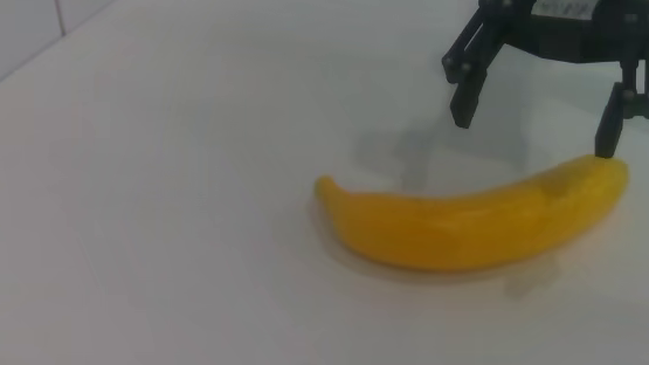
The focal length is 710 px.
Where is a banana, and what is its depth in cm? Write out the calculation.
Position in the image: (470, 221)
Endpoints: (335, 228), (613, 206)
Size in pixels = sqrt((613 - 335)**2 + (228 - 206)**2) = 279 px
Real size ~ 15.6 cm
Distance from the camera = focal length * real size / size in pixels = 710 * 15.6 / 279 = 39.7 cm
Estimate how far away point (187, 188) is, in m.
0.43
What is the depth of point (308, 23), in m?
0.63
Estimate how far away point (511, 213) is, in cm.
36.8
